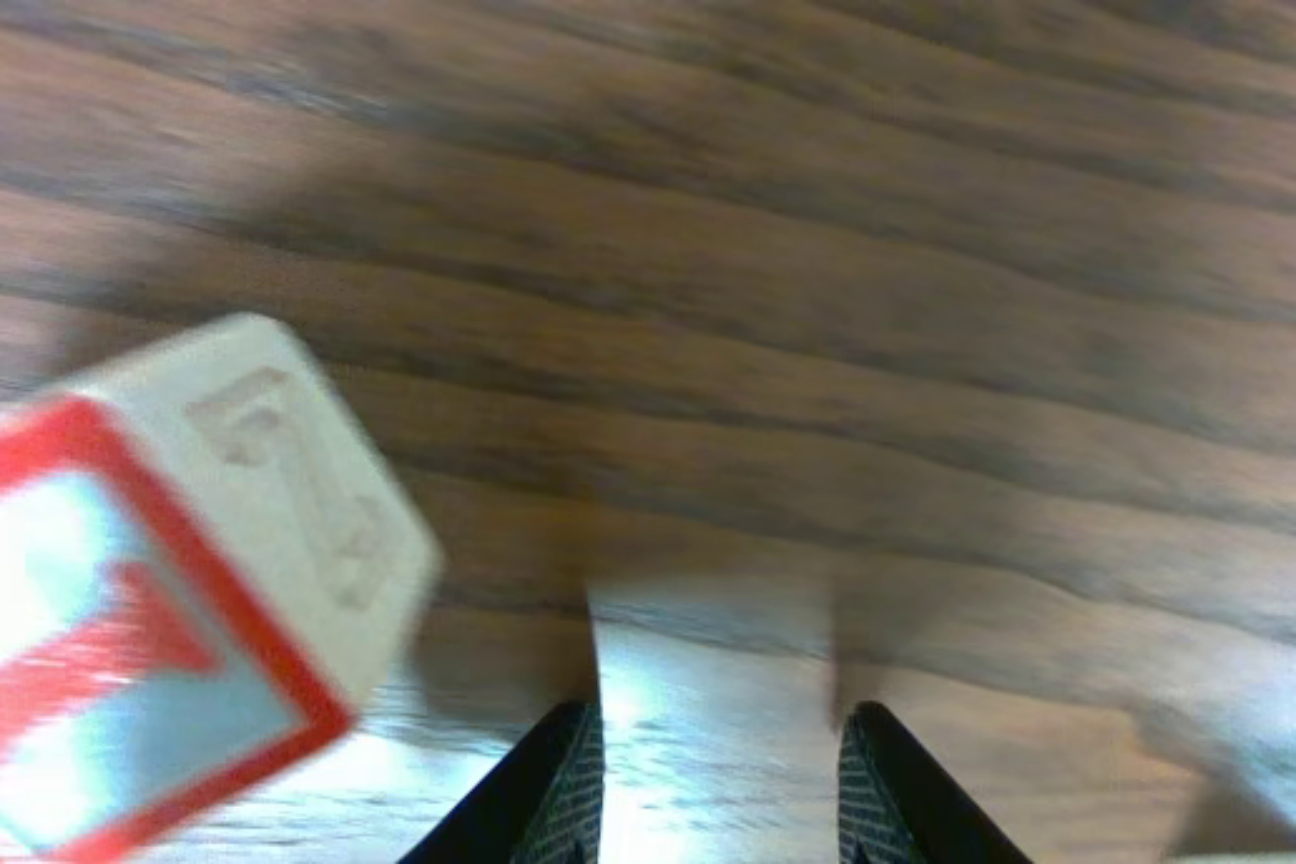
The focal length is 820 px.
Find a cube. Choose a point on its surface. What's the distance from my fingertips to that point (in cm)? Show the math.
Where the fingertips would meet: at (706, 741), depth ≈ 9.5 cm
Cube: at (174, 553), depth ≈ 5.2 cm
Ahead = object depth − fingertip depth = 5.2 − 9.5 = -4.3 cm
Right of the fingertips ≈ -3.4 cm
Down from the fingertips ≈ -2.7 cm
Straight-line distance = √(ahead² + right² + down²) = √((-4.3)² + (-3.4)² + (-2.7)²) = 6.1 cm
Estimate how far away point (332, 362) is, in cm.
7.9
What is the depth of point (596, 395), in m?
0.083
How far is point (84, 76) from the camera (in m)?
0.069
